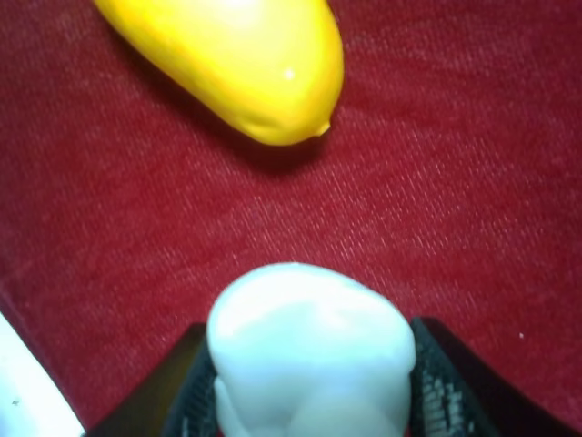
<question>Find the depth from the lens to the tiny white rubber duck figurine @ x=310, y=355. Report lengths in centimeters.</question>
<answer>Around 10.5 centimeters.</answer>
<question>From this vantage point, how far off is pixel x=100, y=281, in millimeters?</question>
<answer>About 250 millimeters.</answer>
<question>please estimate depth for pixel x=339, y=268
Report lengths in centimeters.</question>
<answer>Close to 25.1 centimeters.</answer>
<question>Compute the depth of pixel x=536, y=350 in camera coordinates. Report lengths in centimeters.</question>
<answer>Pixel x=536, y=350 sits about 26.0 centimeters away.</answer>
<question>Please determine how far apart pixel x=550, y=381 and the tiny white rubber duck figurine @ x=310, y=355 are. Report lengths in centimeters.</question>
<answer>Somewhere around 20.4 centimeters.</answer>
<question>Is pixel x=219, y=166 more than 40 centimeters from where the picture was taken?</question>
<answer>No.</answer>
